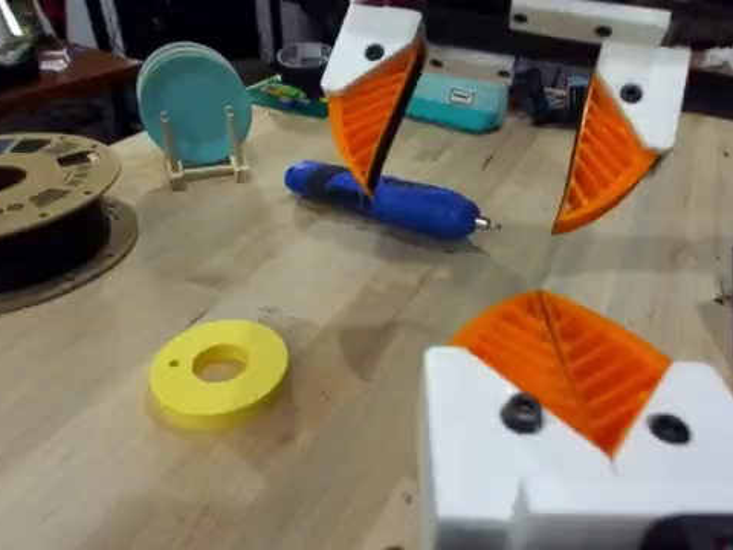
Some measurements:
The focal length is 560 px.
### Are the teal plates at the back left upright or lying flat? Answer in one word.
Upright

### How far is the spot at (205, 179) from where the picture was taken?
631 mm.

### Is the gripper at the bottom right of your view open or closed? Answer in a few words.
Closed, fingers touching

### Can you estimate how far the blue screwdriver located at (391, 199) is from the spot at (713, 326)?
294 mm.

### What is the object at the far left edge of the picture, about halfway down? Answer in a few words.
A spool of black filament

### Which of the two, the spot at (713, 326) or the spot at (11, 483), is further from the camera?
The spot at (713, 326).

### Say the depth of the blue screwdriver located at (391, 199).
526 mm.

